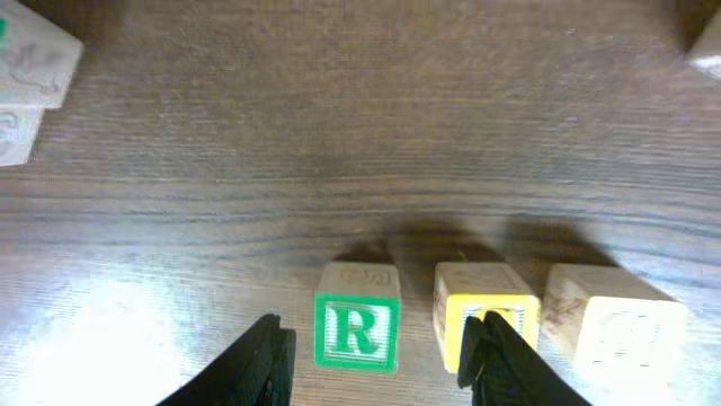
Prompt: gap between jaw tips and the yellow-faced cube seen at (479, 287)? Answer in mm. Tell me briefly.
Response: About 56mm from the yellow-faced cube seen at (479, 287).

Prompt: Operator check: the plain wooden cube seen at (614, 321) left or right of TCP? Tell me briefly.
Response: Hmm, right.

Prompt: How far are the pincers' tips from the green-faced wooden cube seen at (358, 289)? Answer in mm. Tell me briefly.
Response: roughly 36mm

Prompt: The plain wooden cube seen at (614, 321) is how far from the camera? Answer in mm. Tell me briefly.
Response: 123mm or so.

